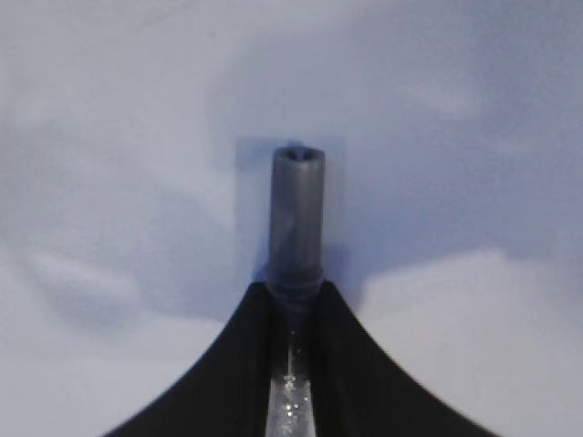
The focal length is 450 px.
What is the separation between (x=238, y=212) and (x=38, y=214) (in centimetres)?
5.1

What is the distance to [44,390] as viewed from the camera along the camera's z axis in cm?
14.3

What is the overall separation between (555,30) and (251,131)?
0.068m

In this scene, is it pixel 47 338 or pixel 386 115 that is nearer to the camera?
pixel 386 115

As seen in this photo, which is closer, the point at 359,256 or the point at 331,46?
the point at 331,46

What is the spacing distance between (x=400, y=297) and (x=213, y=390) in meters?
0.066

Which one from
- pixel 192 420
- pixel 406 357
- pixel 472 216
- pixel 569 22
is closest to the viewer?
pixel 192 420

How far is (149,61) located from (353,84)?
45 mm

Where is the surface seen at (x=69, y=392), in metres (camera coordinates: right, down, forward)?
(-0.069, 0.054, 0.142)

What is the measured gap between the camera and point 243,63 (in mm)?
97

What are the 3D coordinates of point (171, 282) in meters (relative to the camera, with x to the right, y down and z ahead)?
(-0.033, 0.017, 0.123)

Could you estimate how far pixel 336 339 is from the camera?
0.288 feet

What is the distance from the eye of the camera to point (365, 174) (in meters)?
0.108

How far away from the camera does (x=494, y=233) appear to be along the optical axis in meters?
0.113

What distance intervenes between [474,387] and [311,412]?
0.174 ft

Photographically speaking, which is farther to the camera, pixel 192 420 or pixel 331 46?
pixel 331 46

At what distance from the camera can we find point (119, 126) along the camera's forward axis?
0.104 m

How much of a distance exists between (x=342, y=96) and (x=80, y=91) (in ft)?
0.194

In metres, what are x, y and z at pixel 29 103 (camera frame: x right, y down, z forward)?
(-0.060, -0.026, 0.102)

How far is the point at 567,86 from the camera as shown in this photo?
9.7cm

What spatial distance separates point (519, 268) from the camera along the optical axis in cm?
11.8

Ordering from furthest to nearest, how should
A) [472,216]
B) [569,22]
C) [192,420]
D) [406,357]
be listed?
1. [406,357]
2. [472,216]
3. [569,22]
4. [192,420]

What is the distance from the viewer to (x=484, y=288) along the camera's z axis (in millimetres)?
121
